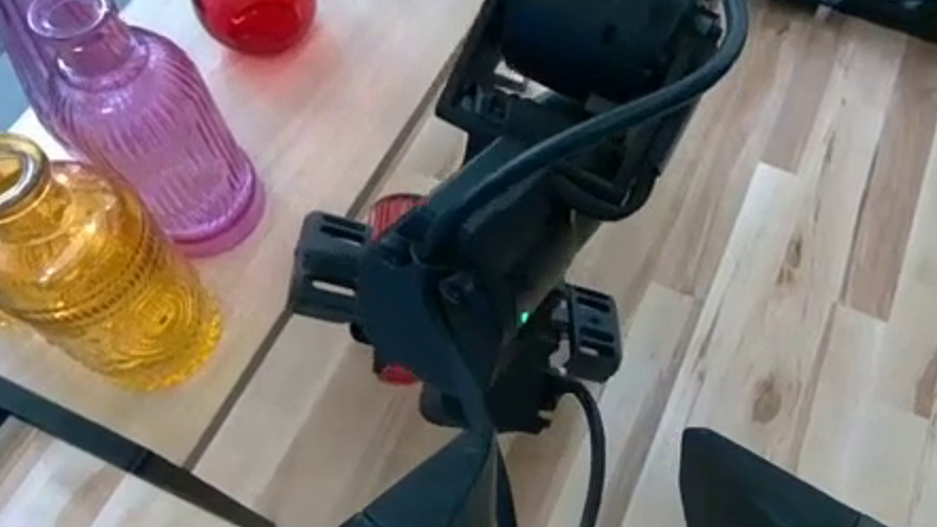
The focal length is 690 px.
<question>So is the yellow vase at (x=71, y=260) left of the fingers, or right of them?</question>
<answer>For the yellow vase at (x=71, y=260), it's left.</answer>
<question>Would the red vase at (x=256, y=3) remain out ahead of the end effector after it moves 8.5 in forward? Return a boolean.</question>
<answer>true</answer>
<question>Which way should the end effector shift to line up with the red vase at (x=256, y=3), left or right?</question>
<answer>Confirmed: left.</answer>
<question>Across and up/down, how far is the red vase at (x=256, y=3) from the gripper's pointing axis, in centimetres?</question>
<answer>It's 16.7 cm left and 10.2 cm up in the gripper's frame.</answer>
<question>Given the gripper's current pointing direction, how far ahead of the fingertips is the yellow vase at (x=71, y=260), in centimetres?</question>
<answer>Still 13.8 cm.</answer>
